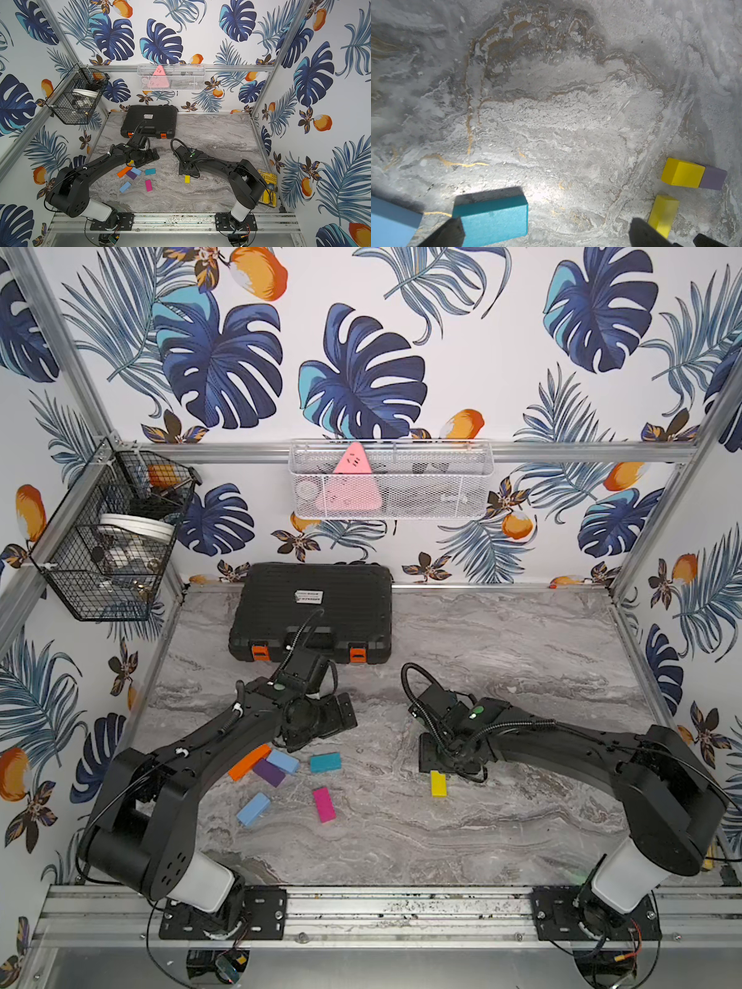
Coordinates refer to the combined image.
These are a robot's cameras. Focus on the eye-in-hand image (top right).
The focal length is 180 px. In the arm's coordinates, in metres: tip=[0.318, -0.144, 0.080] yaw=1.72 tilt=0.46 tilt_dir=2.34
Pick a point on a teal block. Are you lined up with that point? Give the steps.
Teal block: pixel (492, 220)
Going straight down, the gripper lands at: (516, 174)
Offset right in the picture ≈ -0.023 m
Offset up in the picture ≈ -0.027 m
Picture right, in the arm's axes = (cos(yaw), sin(yaw)) = (cos(1.72), sin(1.72)) = (-0.149, 0.989)
Picture up, in the arm's axes = (-sin(yaw), cos(yaw)) = (-0.989, -0.149)
Move = offset right × picture right + offset up × picture up = -0.023 × (-0.149, 0.989) + (-0.027) × (-0.989, -0.149) = (0.030, -0.019) m
Target = tip + move = (0.318, -0.144) + (0.030, -0.019) = (0.348, -0.163) m
Length of the move = √(0.030² + (-0.019)²) = 0.036 m
Lined up (within 0.02 m)? 0.036 ≥ 0.02, so no
